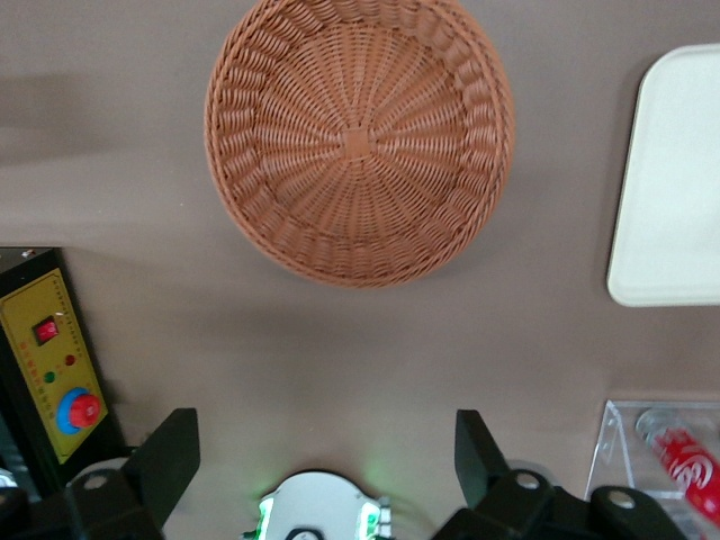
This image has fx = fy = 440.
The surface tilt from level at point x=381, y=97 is 1 degree.
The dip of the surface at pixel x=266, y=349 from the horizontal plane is 0 degrees.
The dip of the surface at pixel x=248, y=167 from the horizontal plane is 58 degrees.
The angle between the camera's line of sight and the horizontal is 66 degrees.
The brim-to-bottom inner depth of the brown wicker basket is 45 millimeters.
